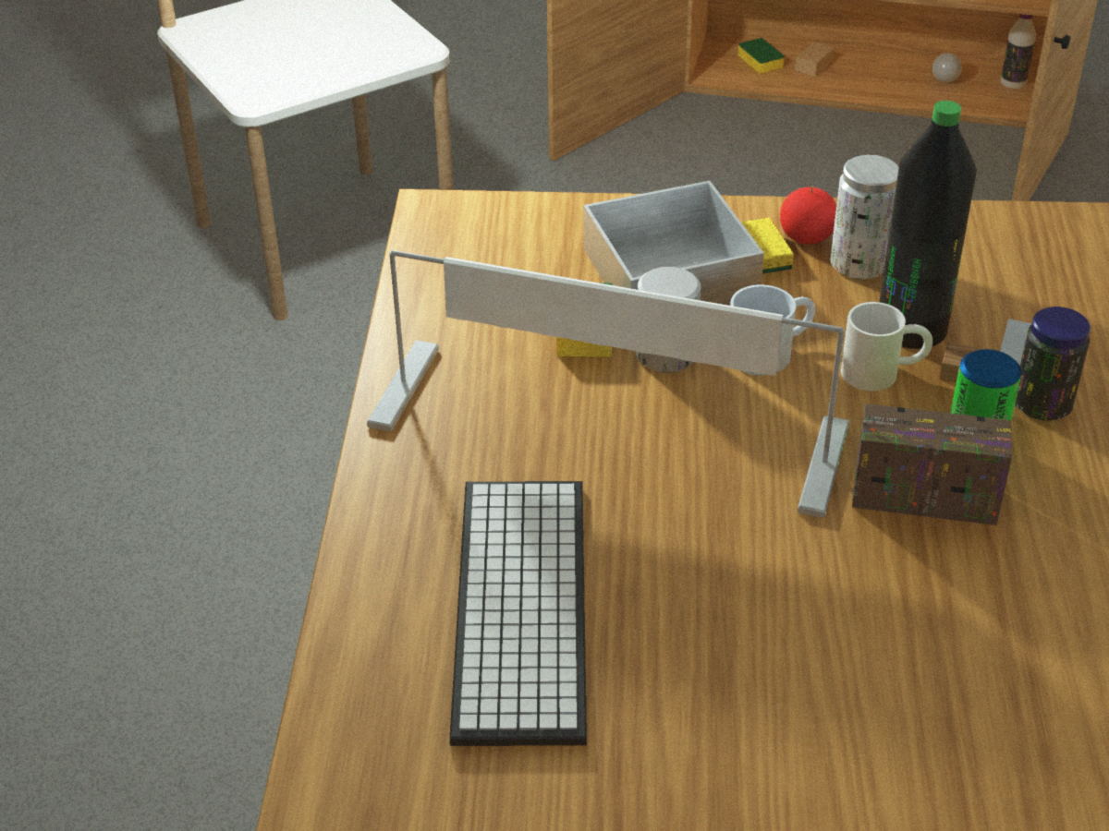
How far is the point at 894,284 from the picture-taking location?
1992 mm

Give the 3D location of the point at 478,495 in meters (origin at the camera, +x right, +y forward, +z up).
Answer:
(-0.084, 1.820, -0.088)

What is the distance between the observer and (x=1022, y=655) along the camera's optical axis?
5.437 feet

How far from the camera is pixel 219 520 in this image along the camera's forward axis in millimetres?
2810

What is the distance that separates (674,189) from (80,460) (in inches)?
51.11

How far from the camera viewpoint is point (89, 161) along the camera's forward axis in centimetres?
368.3

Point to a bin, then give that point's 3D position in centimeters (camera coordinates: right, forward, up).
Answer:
(673, 240), at (15.8, 220.8, 23.3)

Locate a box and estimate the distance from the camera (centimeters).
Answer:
(932, 463), 175.8 centimeters

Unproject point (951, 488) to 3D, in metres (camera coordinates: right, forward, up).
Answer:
(0.425, 1.775, -0.079)

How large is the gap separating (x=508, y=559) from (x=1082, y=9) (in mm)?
2212

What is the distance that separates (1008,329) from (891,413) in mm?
344

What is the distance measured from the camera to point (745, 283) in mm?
2091

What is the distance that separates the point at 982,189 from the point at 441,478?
6.776ft

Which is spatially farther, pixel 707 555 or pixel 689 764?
pixel 707 555

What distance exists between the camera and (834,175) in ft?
11.825

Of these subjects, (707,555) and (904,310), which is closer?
(707,555)

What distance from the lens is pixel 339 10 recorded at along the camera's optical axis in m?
3.226

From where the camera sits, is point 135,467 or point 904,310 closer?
point 904,310

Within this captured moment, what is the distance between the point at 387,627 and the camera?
1.695 metres
